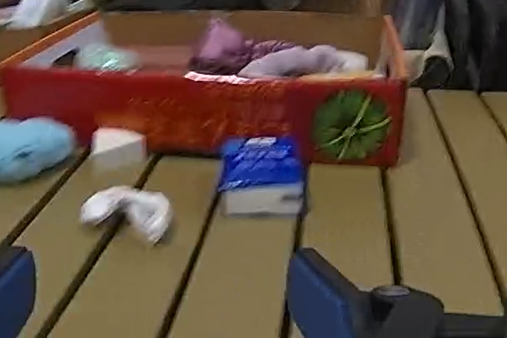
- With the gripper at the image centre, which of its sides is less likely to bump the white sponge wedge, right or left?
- right
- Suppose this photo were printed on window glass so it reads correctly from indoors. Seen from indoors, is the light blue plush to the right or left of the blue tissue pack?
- left
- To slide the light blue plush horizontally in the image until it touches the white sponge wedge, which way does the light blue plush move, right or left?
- right
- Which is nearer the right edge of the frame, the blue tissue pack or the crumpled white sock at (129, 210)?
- the blue tissue pack
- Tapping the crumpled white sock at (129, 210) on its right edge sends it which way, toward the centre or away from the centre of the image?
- away from the centre
